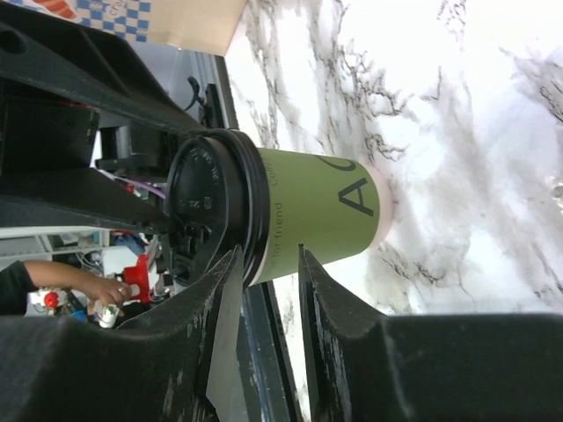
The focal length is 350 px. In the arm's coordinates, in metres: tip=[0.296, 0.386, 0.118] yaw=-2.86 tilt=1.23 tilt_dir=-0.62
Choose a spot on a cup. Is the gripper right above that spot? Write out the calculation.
Cup: pixel (266, 201)
Spot straight below the gripper: (427, 241)
Gap right in the image: about -0.009 m
Gap up in the image: about 0.024 m
Image right, in the arm's axes = (cos(yaw), sin(yaw)) = (cos(-2.86), sin(-2.86)) = (-0.961, -0.278)
Image up, in the arm's axes = (-sin(yaw), cos(yaw)) = (0.278, -0.961)
Move = gap right * image right + gap up * image up = -0.009 * (-0.961, -0.278) + 0.024 * (0.278, -0.961) = (0.015, -0.021) m
New position = tip + move = (0.296, 0.386) + (0.015, -0.021) = (0.311, 0.365) m
Length of the move = sqrt(0.015^2 + (-0.021)^2) = 0.026 m
Lined up (within 0.02 m)? 0.026 >= 0.02, so no
